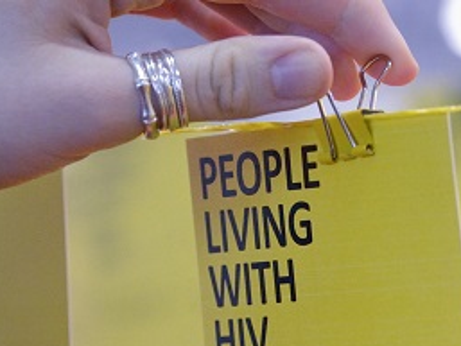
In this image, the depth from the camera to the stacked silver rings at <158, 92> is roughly 0.61 m.
